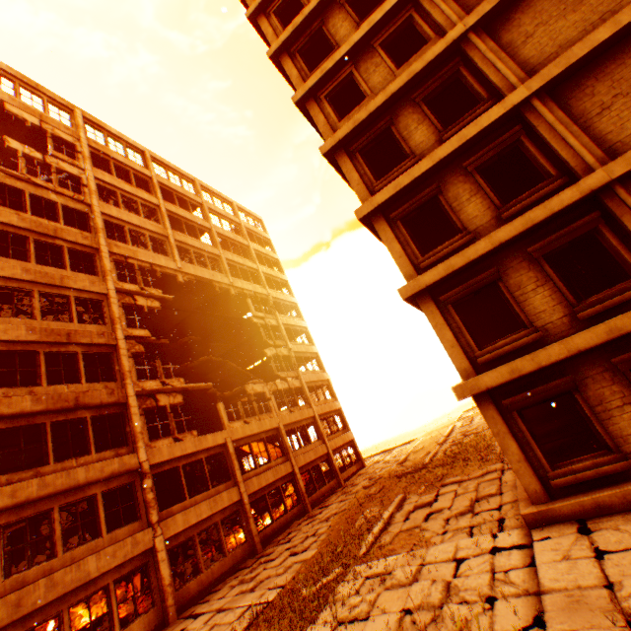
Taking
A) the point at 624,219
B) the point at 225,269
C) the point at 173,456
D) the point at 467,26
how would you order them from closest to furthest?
the point at 624,219 < the point at 467,26 < the point at 173,456 < the point at 225,269

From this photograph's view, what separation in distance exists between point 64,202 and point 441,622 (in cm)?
2323

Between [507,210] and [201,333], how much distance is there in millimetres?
30414

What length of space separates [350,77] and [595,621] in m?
15.2

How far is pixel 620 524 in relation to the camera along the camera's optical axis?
608cm

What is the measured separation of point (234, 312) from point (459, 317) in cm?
3259

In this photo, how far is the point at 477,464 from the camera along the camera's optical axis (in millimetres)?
13836

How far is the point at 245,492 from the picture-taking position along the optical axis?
17172 millimetres

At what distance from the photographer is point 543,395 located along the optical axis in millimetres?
7594

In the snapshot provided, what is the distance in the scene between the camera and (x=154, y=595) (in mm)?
11969

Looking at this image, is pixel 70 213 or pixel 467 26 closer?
pixel 467 26

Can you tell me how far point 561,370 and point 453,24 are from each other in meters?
10.6

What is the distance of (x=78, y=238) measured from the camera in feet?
55.6

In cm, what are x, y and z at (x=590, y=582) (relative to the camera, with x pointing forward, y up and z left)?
(498, -421, -433)

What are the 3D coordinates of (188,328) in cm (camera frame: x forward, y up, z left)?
(3098, -131, 1244)

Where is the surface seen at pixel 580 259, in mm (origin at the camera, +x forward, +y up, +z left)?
(11055, 1952, -9276)

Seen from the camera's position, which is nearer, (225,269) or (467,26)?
(467,26)

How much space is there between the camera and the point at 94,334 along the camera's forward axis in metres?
15.0

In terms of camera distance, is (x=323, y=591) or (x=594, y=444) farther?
(x=594, y=444)

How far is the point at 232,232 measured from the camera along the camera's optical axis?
104 ft

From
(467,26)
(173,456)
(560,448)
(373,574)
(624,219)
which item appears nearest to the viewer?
(624,219)

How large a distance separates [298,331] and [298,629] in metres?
25.8

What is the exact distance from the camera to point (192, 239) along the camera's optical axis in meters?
25.5
